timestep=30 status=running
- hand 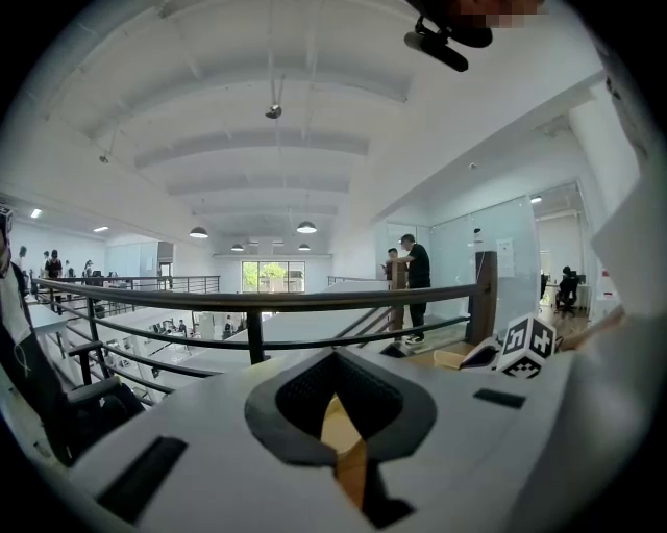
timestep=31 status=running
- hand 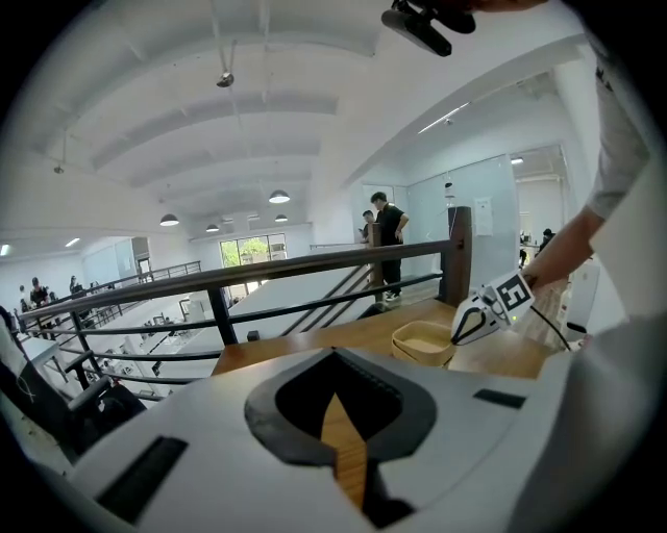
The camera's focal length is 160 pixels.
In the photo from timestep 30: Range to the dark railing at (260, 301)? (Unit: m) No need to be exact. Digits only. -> 0.6
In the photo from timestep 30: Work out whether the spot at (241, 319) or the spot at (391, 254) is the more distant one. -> spot at (241, 319)
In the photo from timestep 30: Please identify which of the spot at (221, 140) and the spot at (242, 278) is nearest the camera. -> spot at (221, 140)
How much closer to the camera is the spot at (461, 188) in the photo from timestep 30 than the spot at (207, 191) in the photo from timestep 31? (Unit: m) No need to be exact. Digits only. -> 1.5
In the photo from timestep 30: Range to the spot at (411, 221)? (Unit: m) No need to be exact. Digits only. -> 3.7
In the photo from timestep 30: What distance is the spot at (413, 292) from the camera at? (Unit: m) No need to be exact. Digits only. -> 0.8
